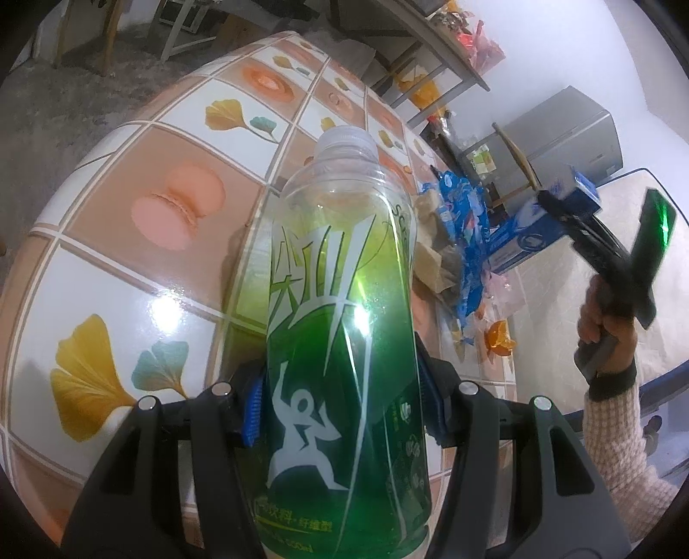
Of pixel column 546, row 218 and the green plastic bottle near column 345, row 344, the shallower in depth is the green plastic bottle near column 345, row 344.
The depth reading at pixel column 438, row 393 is 78 mm.
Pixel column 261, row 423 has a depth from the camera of 76 mm.
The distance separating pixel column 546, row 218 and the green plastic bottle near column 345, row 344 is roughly 258 mm.
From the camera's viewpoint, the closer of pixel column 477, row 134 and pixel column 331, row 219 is pixel column 331, row 219.
